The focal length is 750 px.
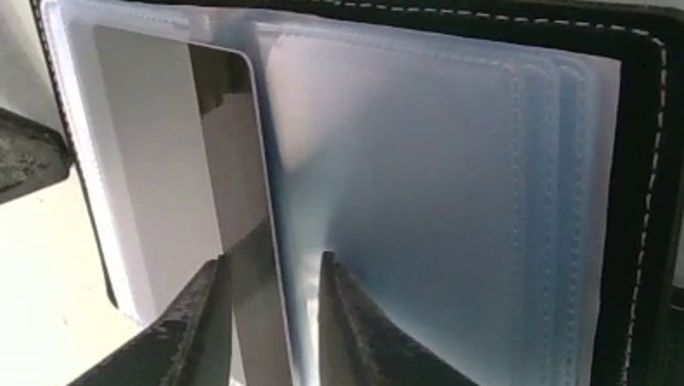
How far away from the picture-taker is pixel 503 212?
0.12 m

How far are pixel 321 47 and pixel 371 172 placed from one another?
2.3cm

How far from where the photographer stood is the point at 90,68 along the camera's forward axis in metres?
0.17

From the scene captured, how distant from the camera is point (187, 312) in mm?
109

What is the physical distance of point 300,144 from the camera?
139 millimetres

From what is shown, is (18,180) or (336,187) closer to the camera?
(336,187)

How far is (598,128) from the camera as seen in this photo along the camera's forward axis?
10.1cm

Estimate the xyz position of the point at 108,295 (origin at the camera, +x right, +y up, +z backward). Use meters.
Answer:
(-0.077, -0.034, -0.240)

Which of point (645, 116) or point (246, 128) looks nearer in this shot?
point (645, 116)

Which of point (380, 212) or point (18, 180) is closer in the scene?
point (380, 212)

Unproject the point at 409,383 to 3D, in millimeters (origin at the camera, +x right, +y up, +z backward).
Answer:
(8, -22, -87)

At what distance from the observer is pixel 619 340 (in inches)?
4.37

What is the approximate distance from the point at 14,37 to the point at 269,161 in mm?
109

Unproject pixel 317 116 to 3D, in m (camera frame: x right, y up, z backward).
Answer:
(-0.005, 0.014, -0.133)

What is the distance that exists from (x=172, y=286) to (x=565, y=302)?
0.11m

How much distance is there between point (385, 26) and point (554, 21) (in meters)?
0.03

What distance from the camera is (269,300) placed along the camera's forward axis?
6.46 inches

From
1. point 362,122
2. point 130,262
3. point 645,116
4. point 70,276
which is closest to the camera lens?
point 645,116

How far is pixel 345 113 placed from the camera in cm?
12.9

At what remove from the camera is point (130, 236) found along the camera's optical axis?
0.19 m

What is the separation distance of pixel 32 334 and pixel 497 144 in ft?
0.84

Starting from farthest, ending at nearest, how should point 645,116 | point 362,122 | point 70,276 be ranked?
point 70,276
point 362,122
point 645,116

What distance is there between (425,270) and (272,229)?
3.7cm
